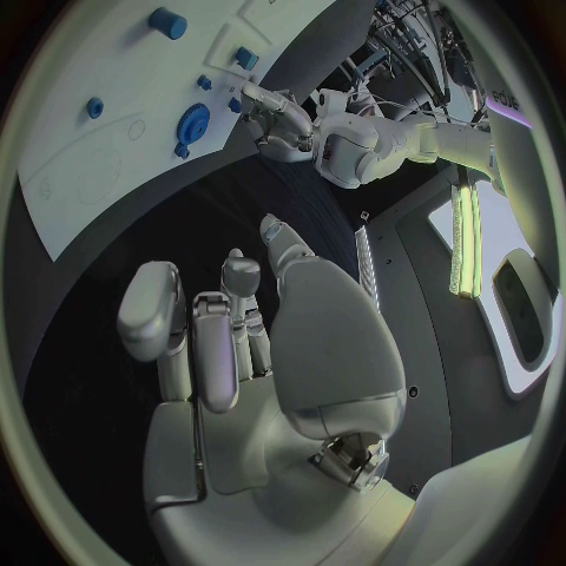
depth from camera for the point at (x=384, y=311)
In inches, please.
~61.4 in
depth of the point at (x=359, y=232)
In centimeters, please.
~296.1 cm
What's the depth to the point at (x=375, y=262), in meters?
~2.112 m
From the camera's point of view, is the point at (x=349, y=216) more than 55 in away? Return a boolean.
true
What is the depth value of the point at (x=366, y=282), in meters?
~2.044 m
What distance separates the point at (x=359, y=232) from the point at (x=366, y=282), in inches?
~51.1 in
